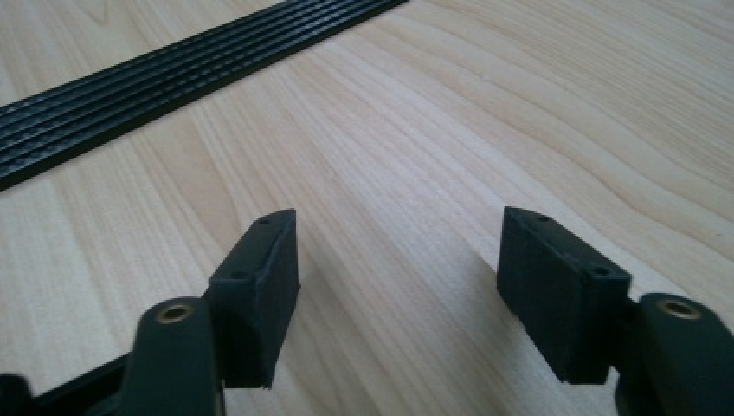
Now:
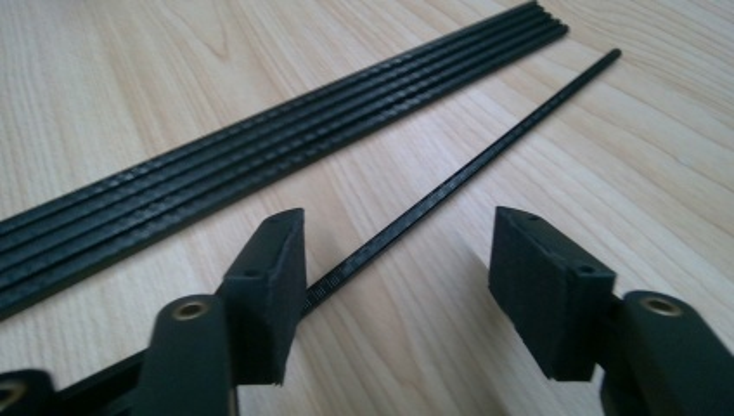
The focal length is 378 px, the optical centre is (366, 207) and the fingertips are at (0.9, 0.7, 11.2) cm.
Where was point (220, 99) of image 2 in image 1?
[96, 55]
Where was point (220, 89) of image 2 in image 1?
[97, 47]
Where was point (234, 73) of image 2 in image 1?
[111, 34]
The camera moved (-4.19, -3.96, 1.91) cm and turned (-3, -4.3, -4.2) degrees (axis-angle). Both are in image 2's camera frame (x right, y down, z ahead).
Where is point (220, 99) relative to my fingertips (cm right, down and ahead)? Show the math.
Same point in image 1: (96, 55)
Lens distortion: small
Corrected for the turn = (96, 55) rotated by (3, 4.3, 4.2) degrees = (143, 21)
Parallax in y = 21 - 99 = -78 px
Pixels from centre = 21 - 207 = -186 px
Depth = (focal length × move down - pixels from centre × move ahead) / parallax = (378 × (-3.96) - (-186) × 1.91) / (-78) = (-1496.88 - (-355.26)) / (-78) = -1141.62 / (-78) = 14.6 cm
Right of the camera = (x - centre x) × depth / focal length = (220 - 366) × 14.6 / 378 = -5.6 cm
Down from the camera = (y - centre y) × depth / focal length = (99 - 207) × 14.6 / 378 = -4.2 cm
From the fingertips = (right, down, depth) - fingertips = (-5.6, -4.2, 14.6) - (0.9, 0.7, 11.2) = (-6.5, -4.9, 3.4) cm
Between the fingers? no
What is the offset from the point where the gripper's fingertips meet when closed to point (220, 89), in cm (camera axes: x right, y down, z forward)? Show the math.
Same point in image 1: (97, 47)
Lens distortion: small
Corrected for the turn = (97, 47) rotated by (3, 4.3, 4.2) degrees = (144, 13)
Parallax in x = 144 - 220 = -76 px
Pixels from centre = 144 - 366 = -222 px
Depth = (focal length × move right - pixels from centre × move ahead) / parallax = (378 × (-4.19) - (-222) × 1.91) / (-76) = (-1583.82 - (-424.02)) / (-76) = -1159.8 / (-76) = 15.3 cm
Right of the camera = (x - centre x) × depth / focal length = (220 - 366) × 15.3 / 378 = -5.9 cm
Down from the camera = (y - centre y) × depth / focal length = (89 - 207) × 15.3 / 378 = -4.8 cm
From the fingertips = (right, down, depth) - fingertips = (-5.9, -4.8, 15.3) - (0.9, 0.7, 11.2) = (-6.8, -5.5, 4.1) cm
Between the fingers? no
